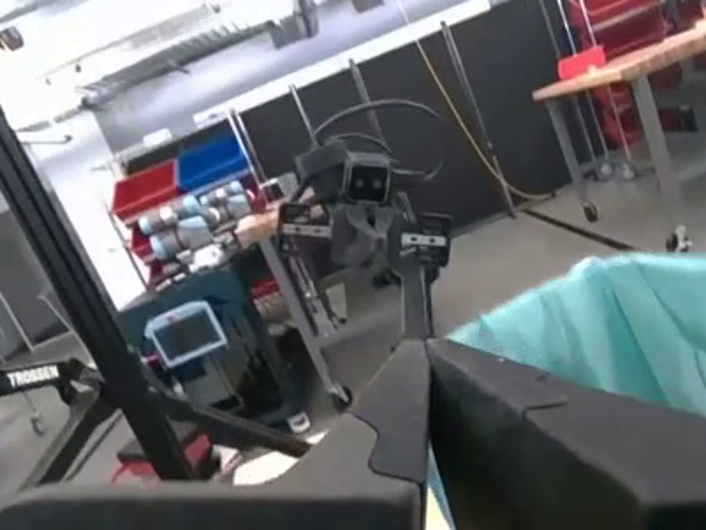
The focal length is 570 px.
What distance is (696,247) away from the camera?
282.4cm

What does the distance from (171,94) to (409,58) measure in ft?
7.021

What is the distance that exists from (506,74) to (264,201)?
7.397 ft

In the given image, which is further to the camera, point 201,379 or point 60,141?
point 60,141

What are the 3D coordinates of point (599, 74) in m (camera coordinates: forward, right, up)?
(2.894, 1.273, 0.981)

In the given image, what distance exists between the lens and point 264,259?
3.015 meters

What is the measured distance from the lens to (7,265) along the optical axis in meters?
4.625

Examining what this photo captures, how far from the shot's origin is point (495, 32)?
175.99 inches

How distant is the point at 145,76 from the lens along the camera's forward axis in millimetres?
5070

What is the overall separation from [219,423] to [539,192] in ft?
14.345

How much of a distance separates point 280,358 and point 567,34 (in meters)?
3.483

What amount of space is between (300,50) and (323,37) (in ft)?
0.748

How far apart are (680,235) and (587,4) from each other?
7.302 ft

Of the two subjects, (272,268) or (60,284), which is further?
(272,268)

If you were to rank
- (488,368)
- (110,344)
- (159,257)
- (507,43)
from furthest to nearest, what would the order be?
(507,43) > (159,257) > (110,344) > (488,368)

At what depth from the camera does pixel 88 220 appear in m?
5.144

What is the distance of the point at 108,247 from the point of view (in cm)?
516.0

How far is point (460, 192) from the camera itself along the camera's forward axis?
182.04 inches

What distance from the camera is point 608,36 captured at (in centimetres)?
413.8

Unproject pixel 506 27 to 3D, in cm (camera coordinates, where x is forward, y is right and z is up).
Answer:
(445.7, 121.2, 187.9)

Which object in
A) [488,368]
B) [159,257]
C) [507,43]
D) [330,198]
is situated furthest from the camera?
[507,43]

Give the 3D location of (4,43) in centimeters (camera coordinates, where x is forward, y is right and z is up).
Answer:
(434.3, -263.4, 167.8)

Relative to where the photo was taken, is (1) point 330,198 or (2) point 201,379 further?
(2) point 201,379
